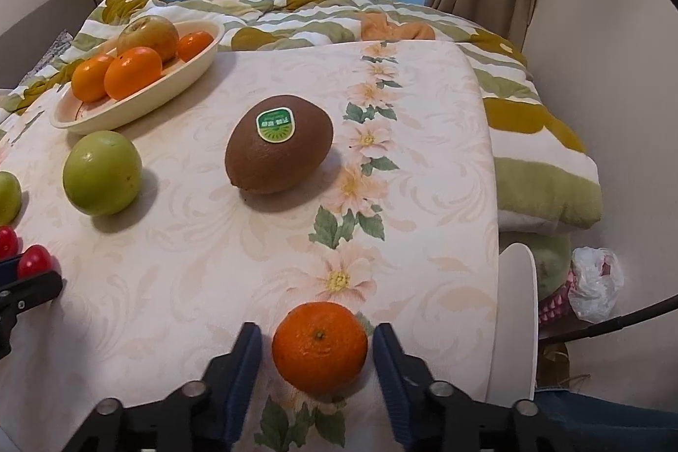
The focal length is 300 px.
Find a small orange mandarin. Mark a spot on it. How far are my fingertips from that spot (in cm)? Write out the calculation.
Where the fingertips would meet: pixel (317, 339), depth ≈ 12.9 cm
Small orange mandarin: pixel (320, 346), depth ≈ 10.0 cm
Ahead = object depth − fingertip depth = 10.0 − 12.9 = -2.9 cm
Right of the fingertips ≈ 0.1 cm
Down from the fingertips ≈ -0.6 cm
Total distance = √(ahead² + right² + down²) = √((-2.9)² + 0.1² + (-0.6)²) = 3.0 cm
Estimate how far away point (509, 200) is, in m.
0.334
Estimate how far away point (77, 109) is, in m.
0.225
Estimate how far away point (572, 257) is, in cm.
43.9
